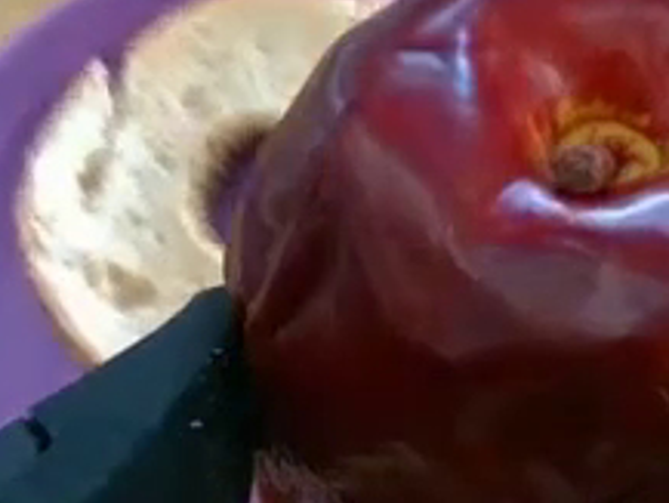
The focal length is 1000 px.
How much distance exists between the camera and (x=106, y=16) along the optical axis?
0.253 metres

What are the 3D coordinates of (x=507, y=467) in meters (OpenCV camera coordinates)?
(0.014, 0.017, 0.079)

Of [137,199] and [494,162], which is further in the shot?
[137,199]

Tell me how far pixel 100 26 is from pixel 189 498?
0.614ft

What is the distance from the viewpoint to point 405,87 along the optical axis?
0.283 ft

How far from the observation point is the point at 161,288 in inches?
8.77

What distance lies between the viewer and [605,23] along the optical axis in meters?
0.088

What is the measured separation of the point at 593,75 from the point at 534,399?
3.0 centimetres

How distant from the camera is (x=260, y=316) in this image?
94 millimetres

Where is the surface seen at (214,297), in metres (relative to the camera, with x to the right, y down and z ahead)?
(-0.012, 0.005, 0.106)

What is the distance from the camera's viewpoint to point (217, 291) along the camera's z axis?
109mm

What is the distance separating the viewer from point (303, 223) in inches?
3.50

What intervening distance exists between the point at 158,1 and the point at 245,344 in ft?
0.574

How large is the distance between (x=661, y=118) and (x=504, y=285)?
0.075 ft

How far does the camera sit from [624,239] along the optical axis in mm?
76

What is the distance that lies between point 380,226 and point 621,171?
0.022 meters

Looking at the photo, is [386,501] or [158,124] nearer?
[386,501]

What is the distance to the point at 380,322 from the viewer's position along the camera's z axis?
81mm

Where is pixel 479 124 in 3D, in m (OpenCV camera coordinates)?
(0.012, -0.011, 0.083)

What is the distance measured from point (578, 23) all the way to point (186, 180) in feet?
0.511

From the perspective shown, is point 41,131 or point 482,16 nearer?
point 482,16
